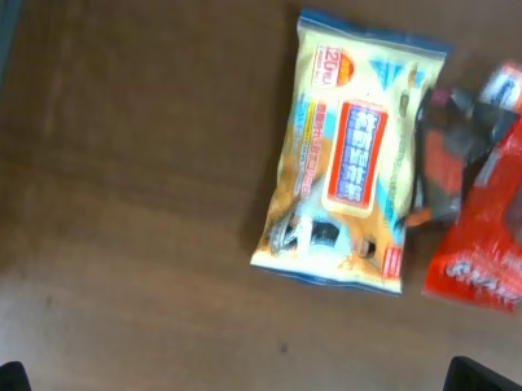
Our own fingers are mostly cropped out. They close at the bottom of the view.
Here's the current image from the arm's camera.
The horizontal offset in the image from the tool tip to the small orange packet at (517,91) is 24.1 cm to the right.
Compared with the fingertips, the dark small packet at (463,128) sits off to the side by 19.1 cm to the right.
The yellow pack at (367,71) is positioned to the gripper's right.
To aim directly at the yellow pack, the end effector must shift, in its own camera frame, up.
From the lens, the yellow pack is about 35.6 cm away.
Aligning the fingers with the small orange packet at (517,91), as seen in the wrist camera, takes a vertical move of 2.4 cm up.
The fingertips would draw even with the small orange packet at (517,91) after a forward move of 31.1 cm.
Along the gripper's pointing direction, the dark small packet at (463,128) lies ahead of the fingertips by 29.4 cm.
